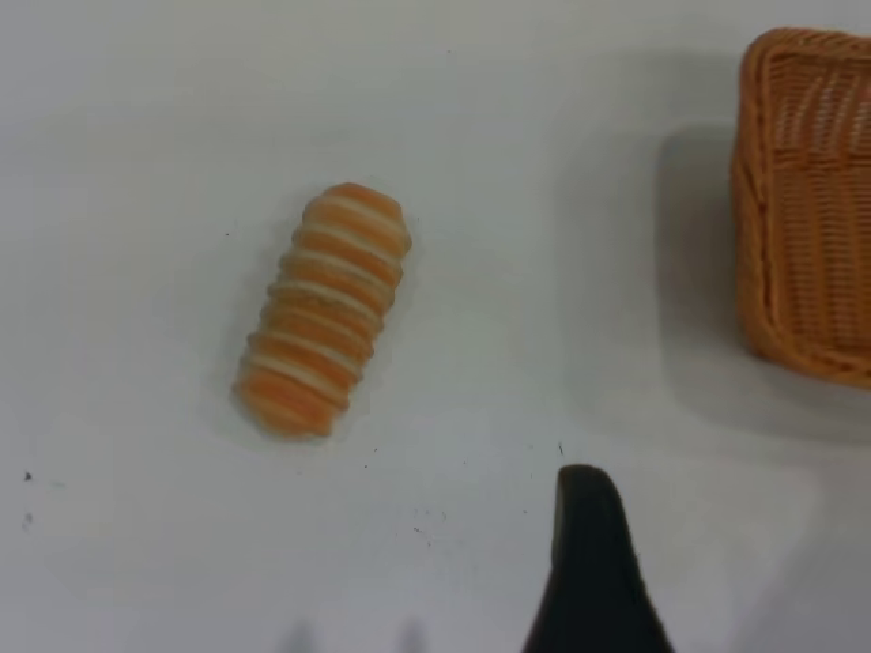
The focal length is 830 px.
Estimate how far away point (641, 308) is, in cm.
50.5
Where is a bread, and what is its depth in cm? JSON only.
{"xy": [331, 295], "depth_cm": 43.1}
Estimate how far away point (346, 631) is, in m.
0.41
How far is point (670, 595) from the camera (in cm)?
44.3
